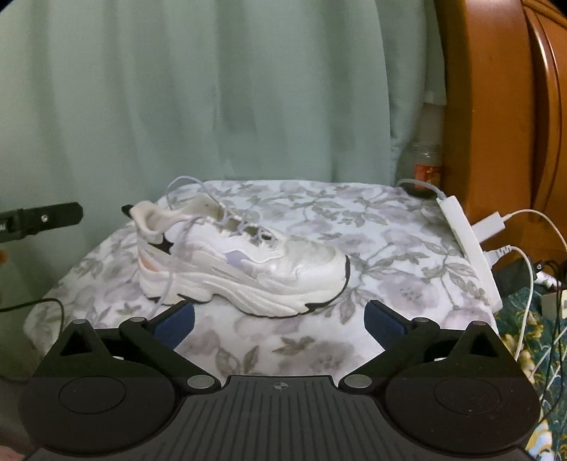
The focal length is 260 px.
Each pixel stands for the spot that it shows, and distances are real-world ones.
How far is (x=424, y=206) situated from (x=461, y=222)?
0.146m

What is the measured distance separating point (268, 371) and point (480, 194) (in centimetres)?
39.4

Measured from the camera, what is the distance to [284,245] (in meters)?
0.267

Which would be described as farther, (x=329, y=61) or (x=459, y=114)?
(x=329, y=61)

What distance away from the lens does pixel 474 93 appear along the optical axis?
269 mm

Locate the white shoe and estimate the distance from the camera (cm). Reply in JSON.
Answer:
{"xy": [241, 262], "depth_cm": 24.6}

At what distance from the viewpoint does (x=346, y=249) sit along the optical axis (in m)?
0.357

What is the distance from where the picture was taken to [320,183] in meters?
0.582

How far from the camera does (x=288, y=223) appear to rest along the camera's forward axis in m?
0.437

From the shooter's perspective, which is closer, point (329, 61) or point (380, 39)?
point (380, 39)

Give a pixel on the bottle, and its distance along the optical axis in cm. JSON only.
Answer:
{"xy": [430, 152], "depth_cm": 45.0}

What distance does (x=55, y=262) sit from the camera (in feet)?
1.257

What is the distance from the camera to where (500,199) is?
31.3 centimetres

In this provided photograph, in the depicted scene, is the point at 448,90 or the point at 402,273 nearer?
the point at 402,273

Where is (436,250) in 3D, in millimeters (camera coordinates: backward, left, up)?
(-332, -223, -10)

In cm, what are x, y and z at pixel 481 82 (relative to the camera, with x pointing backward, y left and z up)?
(-25.6, -30.2, 24.1)

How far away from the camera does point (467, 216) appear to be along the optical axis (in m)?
0.345

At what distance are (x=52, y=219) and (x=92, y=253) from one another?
13.15 inches

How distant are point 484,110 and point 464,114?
4.5 centimetres

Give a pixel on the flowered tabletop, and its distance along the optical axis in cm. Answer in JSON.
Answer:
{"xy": [389, 248], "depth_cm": 34.7}
